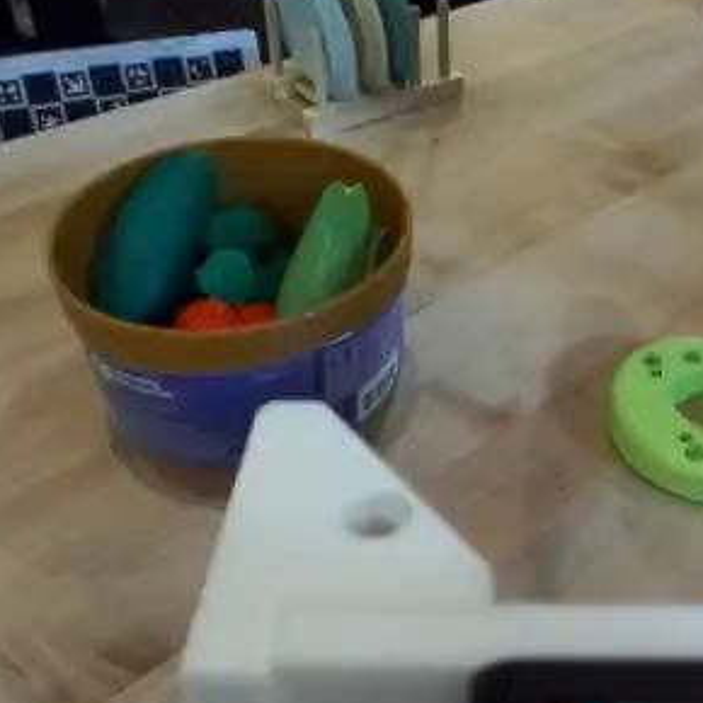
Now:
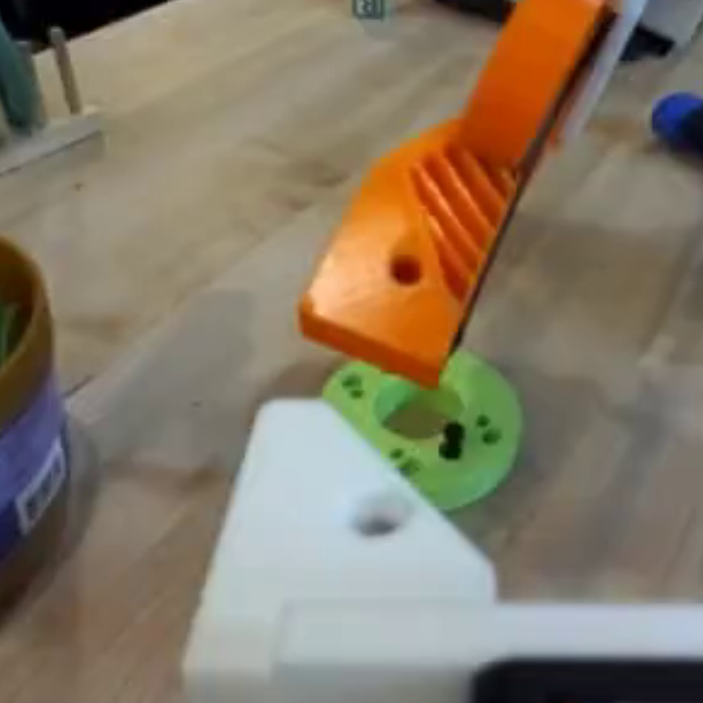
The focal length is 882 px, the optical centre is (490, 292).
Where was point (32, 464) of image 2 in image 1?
[374, 365]
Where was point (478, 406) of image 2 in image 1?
out of view
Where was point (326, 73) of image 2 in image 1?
[671, 68]
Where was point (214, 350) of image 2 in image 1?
[528, 305]
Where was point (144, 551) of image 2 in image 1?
[443, 465]
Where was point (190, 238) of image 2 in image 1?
[522, 202]
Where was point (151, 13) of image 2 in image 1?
out of view
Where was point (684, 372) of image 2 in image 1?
out of view
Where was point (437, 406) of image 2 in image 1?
out of view
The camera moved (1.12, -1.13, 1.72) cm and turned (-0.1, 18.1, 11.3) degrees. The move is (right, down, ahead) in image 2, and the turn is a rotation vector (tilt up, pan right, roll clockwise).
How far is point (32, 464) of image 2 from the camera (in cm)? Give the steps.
In image 1: (374, 365)
Lens distortion: small
Without the rotation = (374, 365) rotated by (0.1, -18.1, -11.3) degrees = (89, 423)
Parallax in x = 89 − 32 = 57 px
Pixels from centre = 89 − 490 = -401 px
Depth = (focal length × move right − pixels from centre × move ahead) / parallax = (882 × 1.12 − (-401) × 1.72) / 57 = (987.84 − (-689.72)) / 57 = 1677.56 / 57 = 29.4 cm
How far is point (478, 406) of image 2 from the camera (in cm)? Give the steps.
In image 1: out of view, so can't triangulate
Estimated depth ≈ 38.5 cm
